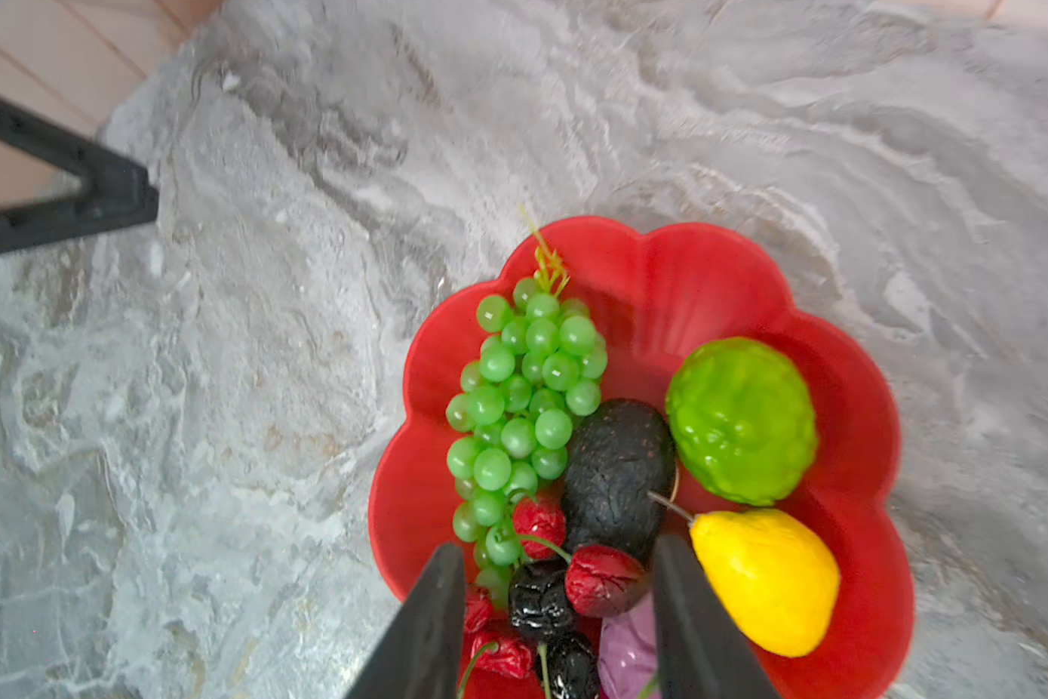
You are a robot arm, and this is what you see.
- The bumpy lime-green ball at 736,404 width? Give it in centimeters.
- approximately 6.1 cm
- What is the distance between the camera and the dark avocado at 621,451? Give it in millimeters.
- approximately 240 mm
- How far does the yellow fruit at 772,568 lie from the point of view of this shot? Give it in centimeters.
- approximately 20.8 cm
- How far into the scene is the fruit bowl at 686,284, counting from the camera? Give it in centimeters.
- approximately 29.2 cm
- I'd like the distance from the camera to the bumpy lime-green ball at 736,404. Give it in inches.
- approximately 8.6 in
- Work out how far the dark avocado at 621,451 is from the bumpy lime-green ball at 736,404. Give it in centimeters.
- approximately 5.8 cm
